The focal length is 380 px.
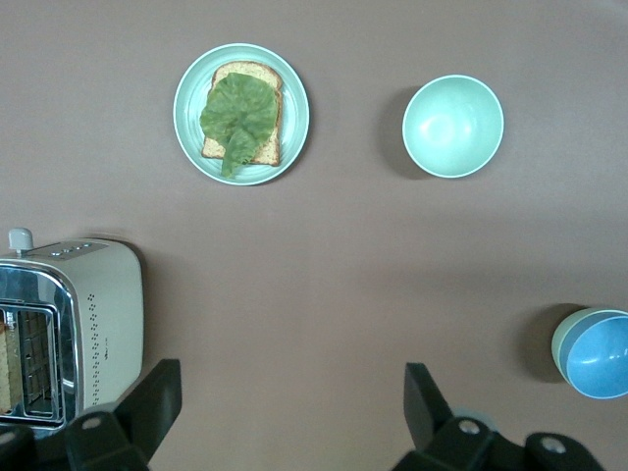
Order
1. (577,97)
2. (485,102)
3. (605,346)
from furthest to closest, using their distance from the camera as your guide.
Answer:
(605,346) → (577,97) → (485,102)

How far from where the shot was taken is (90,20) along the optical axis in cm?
56.0

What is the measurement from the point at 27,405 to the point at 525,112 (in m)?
0.790

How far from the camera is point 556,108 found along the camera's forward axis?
55.0 cm

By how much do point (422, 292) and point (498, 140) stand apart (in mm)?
251

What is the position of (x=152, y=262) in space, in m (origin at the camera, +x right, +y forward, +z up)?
(-0.269, 0.620, -0.037)

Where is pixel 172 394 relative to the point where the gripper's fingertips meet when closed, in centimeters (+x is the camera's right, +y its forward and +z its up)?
(-4.5, -2.0, 0.3)

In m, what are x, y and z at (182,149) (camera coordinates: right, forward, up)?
(-0.209, 0.587, 0.139)

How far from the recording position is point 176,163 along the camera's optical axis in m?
0.591

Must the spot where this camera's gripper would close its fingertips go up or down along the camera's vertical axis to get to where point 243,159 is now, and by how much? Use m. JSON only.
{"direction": "up", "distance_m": 0.177}

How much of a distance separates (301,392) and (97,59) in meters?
0.617

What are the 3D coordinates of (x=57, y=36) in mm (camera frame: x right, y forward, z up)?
(-390, 566, 304)

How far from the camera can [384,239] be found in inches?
23.41

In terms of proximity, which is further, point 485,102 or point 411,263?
point 411,263

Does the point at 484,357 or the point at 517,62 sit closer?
the point at 517,62

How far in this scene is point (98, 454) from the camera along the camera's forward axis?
3.45 inches

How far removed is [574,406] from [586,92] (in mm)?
498

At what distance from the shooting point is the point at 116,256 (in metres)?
0.554

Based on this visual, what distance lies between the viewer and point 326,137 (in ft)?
1.882

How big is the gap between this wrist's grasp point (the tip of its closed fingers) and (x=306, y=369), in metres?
0.497

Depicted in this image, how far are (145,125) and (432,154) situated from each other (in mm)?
437

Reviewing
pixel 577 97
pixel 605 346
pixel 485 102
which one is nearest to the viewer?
pixel 485 102

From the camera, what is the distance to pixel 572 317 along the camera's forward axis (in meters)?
0.568

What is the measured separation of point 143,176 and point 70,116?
0.472ft

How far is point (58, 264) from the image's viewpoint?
1.495 feet

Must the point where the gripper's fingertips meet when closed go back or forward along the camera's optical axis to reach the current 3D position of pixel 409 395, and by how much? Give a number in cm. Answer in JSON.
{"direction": "back", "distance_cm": 2.3}

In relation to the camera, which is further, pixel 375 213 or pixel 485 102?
pixel 375 213
